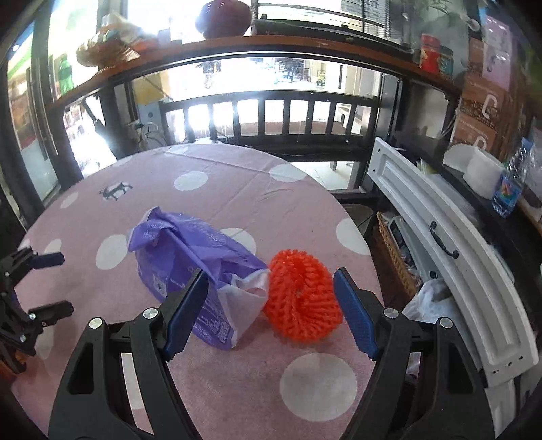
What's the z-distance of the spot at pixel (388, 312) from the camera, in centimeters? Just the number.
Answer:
7.1
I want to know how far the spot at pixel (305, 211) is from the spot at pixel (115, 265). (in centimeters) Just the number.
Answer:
29.2
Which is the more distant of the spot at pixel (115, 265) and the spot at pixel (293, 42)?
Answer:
spot at pixel (293, 42)
